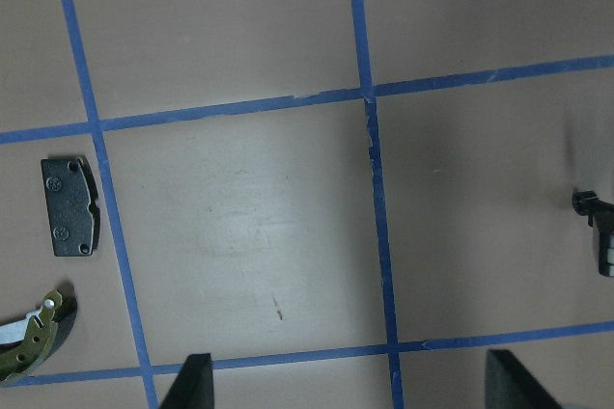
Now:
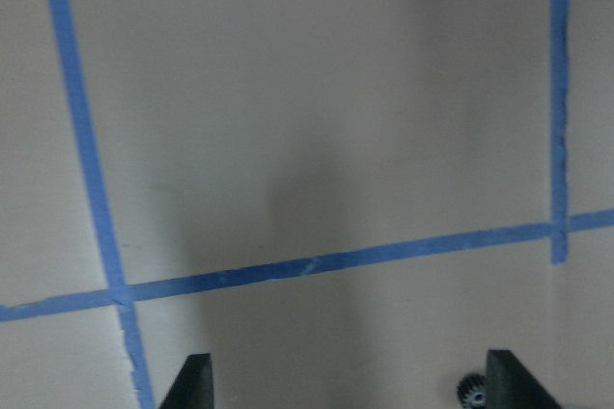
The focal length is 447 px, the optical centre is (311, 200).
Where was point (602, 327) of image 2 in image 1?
out of view
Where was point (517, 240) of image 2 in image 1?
out of view
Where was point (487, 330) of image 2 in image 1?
out of view
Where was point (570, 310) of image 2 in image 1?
out of view
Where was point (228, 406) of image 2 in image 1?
[427, 175]
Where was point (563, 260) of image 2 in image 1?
out of view
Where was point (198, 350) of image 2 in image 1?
[413, 133]
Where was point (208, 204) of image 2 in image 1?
[432, 30]
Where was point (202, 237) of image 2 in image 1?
[425, 53]
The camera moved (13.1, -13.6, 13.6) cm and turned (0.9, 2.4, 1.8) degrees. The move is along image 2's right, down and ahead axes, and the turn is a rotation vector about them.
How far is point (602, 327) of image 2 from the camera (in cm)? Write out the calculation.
In image 1: out of view, so can't triangulate
Depth by eye ≈ 25.5 cm
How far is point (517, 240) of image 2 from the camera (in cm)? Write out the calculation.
In image 1: out of view, so can't triangulate
Depth by eye ≈ 24.2 cm
